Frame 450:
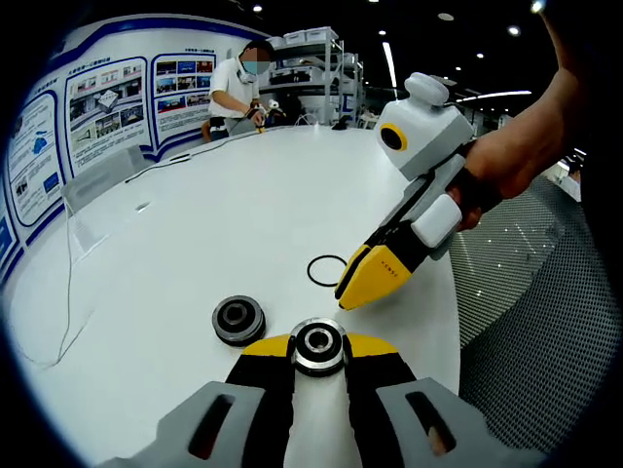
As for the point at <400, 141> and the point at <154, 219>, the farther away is the point at <154, 219>.
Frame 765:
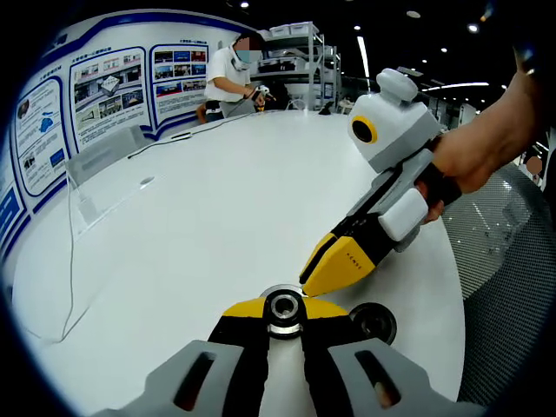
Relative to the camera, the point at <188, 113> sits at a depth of 1953 mm.
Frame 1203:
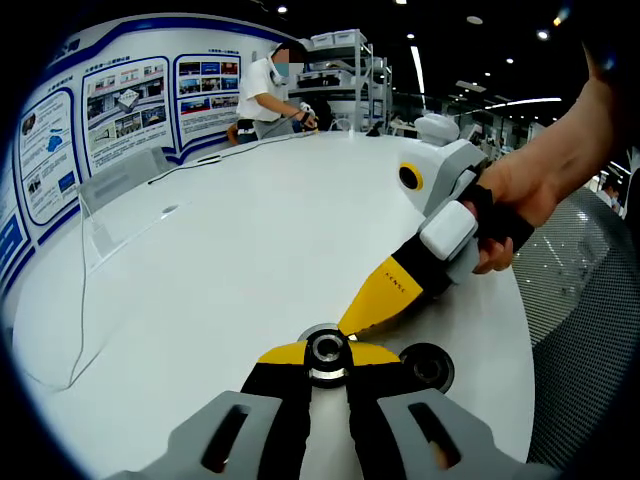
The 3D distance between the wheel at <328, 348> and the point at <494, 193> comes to 156 mm.
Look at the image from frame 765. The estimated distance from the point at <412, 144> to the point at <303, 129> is 654 mm.
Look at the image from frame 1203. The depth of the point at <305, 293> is 186 mm.
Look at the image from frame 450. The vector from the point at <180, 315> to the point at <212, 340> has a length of 47 mm.
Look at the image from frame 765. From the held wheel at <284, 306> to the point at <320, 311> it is 47 mm.
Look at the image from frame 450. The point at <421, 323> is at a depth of 155 mm.
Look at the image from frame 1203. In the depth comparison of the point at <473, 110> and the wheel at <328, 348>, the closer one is the wheel at <328, 348>.
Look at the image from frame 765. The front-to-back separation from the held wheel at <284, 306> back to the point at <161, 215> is 116 mm.
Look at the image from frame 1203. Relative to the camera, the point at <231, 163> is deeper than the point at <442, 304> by 484 mm.
